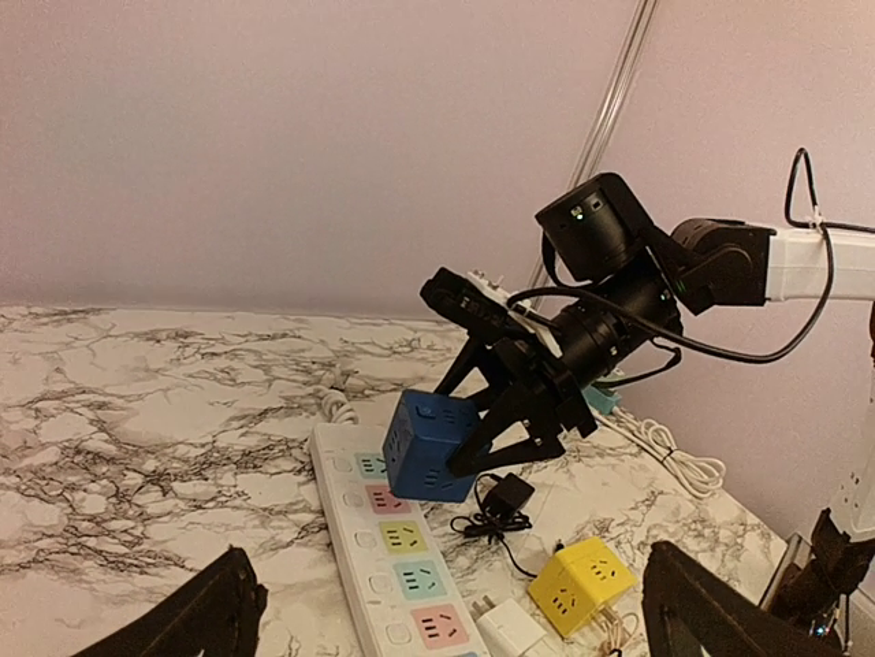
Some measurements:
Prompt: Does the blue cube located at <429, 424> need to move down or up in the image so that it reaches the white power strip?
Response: down

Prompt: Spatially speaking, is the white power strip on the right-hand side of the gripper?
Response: no

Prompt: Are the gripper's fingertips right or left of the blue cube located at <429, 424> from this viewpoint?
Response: right

